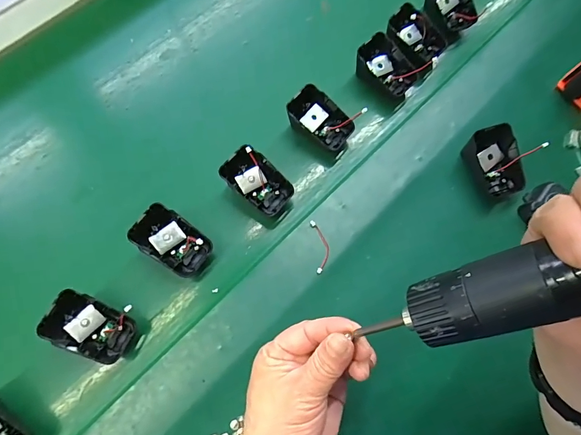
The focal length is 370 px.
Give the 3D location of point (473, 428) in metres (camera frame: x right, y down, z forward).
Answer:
(0.155, 0.179, 0.311)

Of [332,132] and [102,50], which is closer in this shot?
[332,132]

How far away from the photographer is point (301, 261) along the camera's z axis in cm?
36.3

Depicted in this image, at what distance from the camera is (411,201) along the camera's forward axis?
38.0 centimetres

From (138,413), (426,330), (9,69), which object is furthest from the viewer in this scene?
(9,69)

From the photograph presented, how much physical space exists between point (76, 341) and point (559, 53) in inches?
24.24

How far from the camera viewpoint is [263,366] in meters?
0.24

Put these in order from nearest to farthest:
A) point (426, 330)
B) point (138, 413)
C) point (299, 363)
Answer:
point (426, 330), point (299, 363), point (138, 413)

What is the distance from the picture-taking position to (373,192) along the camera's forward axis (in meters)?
0.38

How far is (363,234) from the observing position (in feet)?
1.21

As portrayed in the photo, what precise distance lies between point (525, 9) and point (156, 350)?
1.907 ft

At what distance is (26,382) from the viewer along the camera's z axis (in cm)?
35.4

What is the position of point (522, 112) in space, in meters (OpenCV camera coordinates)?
(0.261, -0.118, 0.410)

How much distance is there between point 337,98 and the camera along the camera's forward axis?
1.465 ft

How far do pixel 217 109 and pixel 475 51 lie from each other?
0.33 meters

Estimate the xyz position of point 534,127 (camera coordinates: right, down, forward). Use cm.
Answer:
(27.2, -10.1, 40.6)

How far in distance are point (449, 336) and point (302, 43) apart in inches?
16.04

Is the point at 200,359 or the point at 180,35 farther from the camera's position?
the point at 180,35

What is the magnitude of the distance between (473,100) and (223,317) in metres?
0.36

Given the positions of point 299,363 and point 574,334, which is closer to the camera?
point 574,334

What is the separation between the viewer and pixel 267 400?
0.23 metres

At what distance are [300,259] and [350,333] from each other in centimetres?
14.4

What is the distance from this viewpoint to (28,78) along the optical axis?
1.501ft
